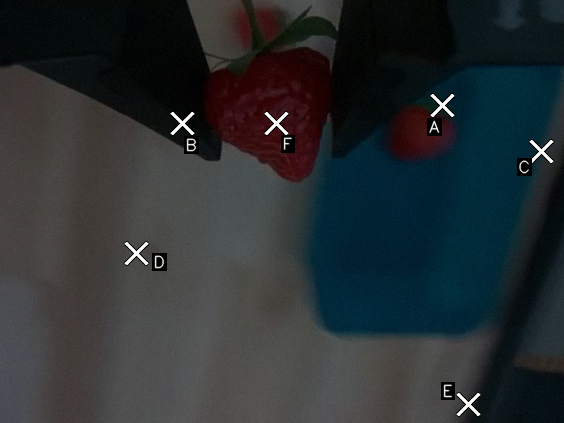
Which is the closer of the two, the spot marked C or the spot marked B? The spot marked B
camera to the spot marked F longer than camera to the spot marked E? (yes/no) No
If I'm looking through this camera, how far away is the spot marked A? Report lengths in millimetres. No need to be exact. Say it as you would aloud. Two hundred thirty-seven millimetres
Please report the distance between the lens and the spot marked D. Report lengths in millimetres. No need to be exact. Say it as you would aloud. Two hundred fifty-six millimetres
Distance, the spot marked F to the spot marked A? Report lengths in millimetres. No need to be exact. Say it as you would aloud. One hundred ninety-one millimetres
